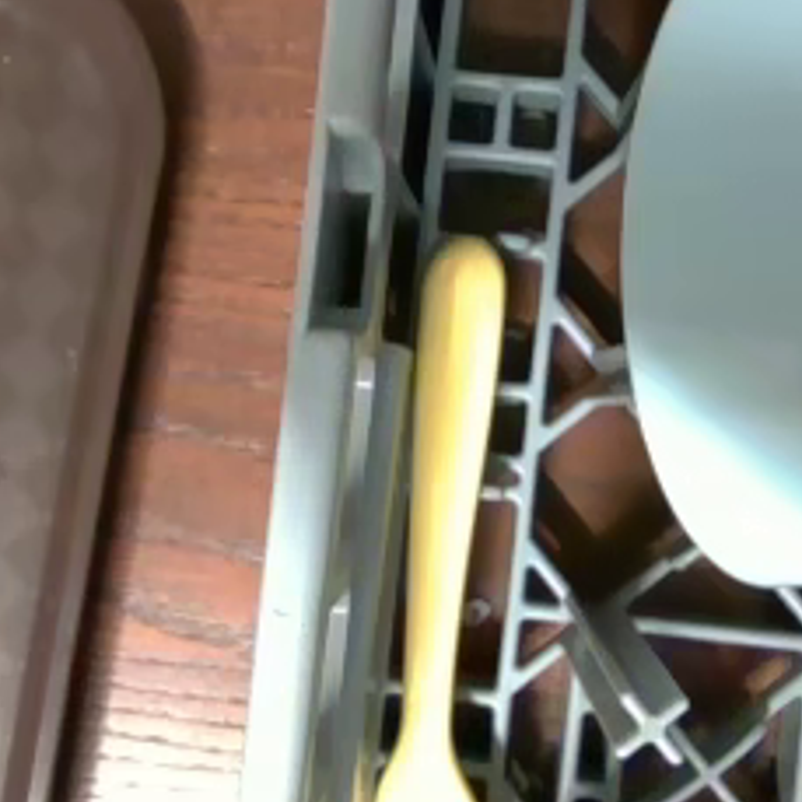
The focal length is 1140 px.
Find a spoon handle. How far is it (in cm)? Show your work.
Location: (467, 292)
Opposite edges: (419, 737), (469, 239)
Span in pixels = sqrt((469 - 419)^2 + (737 - 239)^2) = 501 px
Real span ≈ 10.5 cm
Distance = focal length * real span / span in pixels = 1140 * 10.5 / 501 = 23.9 cm
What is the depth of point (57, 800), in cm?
26.8
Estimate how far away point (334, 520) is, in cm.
16.8
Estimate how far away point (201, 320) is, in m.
0.267
